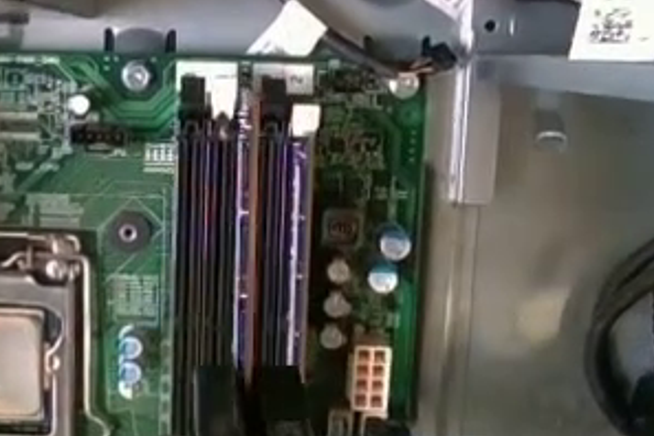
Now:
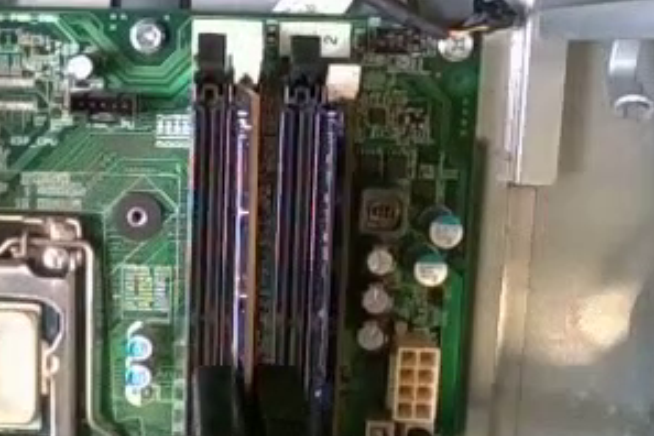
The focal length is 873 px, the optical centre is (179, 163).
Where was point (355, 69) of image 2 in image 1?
[315, 108]
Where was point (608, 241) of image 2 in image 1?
[541, 252]
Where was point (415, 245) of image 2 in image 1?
[369, 257]
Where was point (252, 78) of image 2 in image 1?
[227, 114]
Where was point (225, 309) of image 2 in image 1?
[208, 313]
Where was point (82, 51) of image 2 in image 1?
[80, 90]
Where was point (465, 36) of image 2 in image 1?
[413, 77]
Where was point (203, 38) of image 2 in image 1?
[185, 79]
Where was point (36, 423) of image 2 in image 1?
[39, 415]
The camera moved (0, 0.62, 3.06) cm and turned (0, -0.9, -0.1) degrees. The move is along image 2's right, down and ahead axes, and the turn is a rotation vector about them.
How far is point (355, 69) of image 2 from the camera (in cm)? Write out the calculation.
Same point in image 1: (315, 108)
Lens distortion: small
Without the rotation = (315, 108) rotated by (0, 0.9, 0.1) degrees = (329, 108)
Disparity in y = 108 - 69 = 39 px
Pixels from centre = 108 - 163 = -55 px
Depth = (focal length × move down - pixels from centre × move ahead) / disparity = (873 × 0.62 - (-55) × 3.06) / 39 = (541.26 - (-168.3)) / 39 = 709.56 / 39 = 18.2 cm
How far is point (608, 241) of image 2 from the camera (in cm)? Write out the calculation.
Same point in image 1: (541, 252)
Lens distortion: small
Without the rotation = (541, 252) rotated by (0, 0.9, 0.1) degrees = (557, 253)
Disparity in x = 557 - 608 = -51 px
Pixels from centre = 557 - 179 = 378 px
Depth = (focal length × move right - pixels from centre × move ahead) / disparity = (873 × 0 - 378 × 3.06) / (-51) = (0 - 1156.68) / (-51) = -1156.68 / (-51) = 22.7 cm
